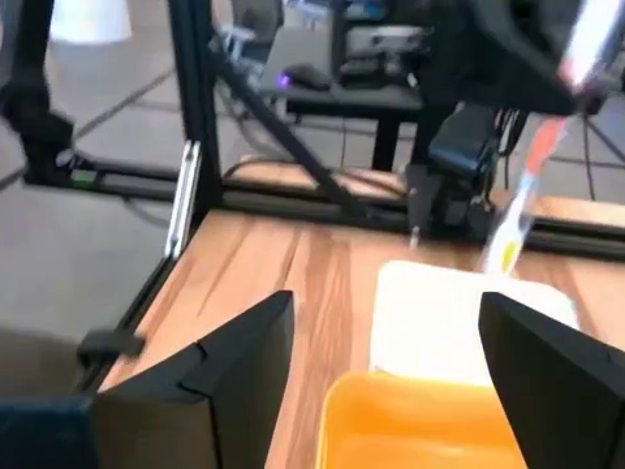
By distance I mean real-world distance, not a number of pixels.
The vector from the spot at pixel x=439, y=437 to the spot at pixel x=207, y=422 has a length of 14.4 inches.
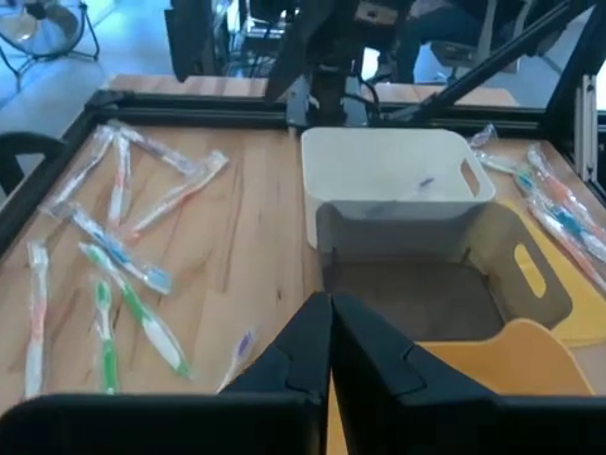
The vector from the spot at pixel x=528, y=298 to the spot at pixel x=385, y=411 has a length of 14.2 inches.
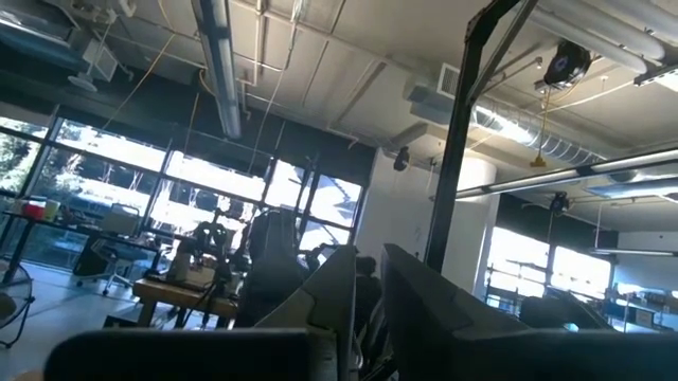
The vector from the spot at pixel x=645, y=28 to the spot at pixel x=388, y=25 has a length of 66.3 inches.
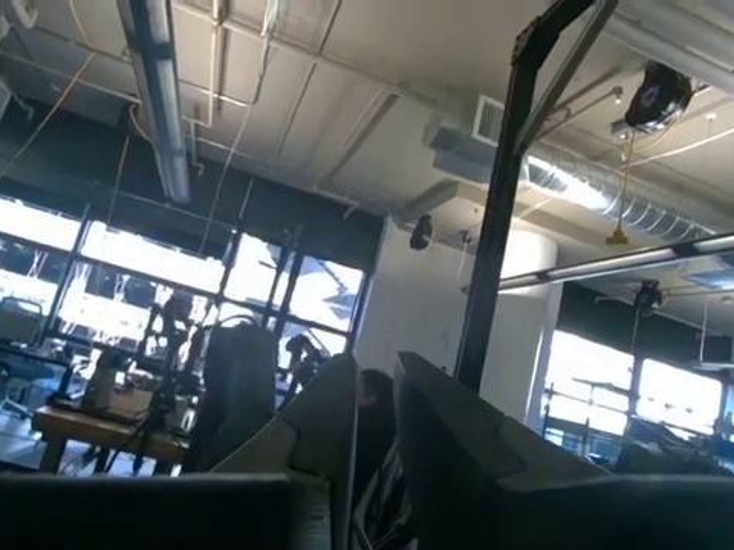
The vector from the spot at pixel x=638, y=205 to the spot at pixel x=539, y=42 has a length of 116.9 inches.
